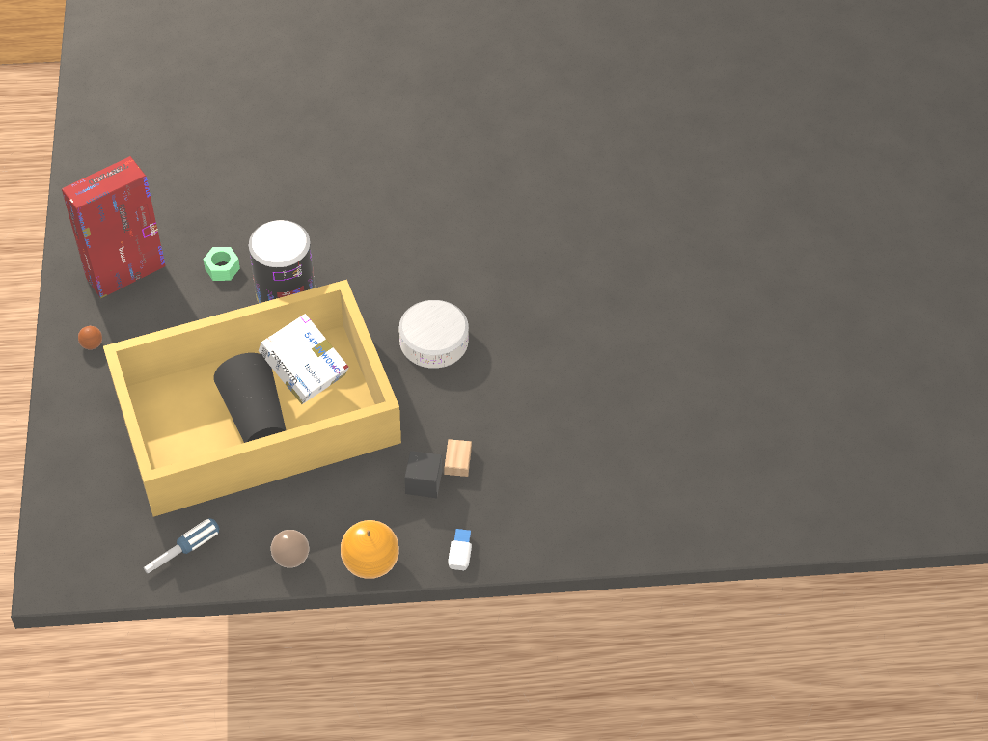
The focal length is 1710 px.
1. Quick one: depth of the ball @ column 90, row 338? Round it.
Roughly 2.1m from the viewpoint.
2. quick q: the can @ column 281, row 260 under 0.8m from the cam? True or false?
false
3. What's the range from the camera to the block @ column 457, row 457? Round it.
2.0m, roughly.
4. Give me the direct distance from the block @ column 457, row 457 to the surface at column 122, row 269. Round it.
approx 0.5m
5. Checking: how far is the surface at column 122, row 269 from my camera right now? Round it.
Estimated at 2.1m.
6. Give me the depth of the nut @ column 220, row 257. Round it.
Looks like 2.2m.
